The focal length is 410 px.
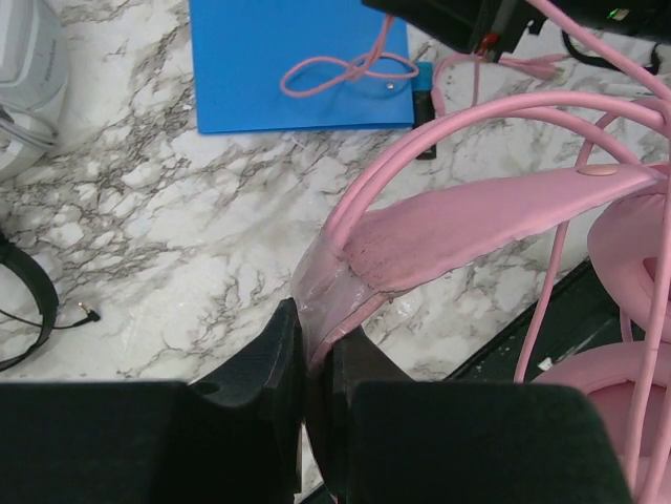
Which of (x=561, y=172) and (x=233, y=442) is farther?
(x=561, y=172)

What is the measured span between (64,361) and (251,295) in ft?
0.630

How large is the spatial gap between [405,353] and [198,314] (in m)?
0.224

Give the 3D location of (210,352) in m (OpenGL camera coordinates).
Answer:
(-0.132, -0.098, -0.422)

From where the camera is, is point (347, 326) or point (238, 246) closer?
point (347, 326)

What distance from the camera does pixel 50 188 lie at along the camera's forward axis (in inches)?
15.91

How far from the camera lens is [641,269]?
0.176m

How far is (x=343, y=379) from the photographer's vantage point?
7.7cm

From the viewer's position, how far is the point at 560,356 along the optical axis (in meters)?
0.475

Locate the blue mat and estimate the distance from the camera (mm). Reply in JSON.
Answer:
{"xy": [294, 59], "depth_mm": 433}

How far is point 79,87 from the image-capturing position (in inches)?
16.19

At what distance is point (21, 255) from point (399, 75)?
40.7 centimetres

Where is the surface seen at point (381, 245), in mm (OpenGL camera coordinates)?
(13, 4, -128)

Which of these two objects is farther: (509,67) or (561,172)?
(509,67)

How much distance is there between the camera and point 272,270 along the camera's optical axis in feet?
1.421

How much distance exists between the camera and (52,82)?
1.178 ft

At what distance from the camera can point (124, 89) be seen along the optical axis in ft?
1.369

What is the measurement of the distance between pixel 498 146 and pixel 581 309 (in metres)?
0.214
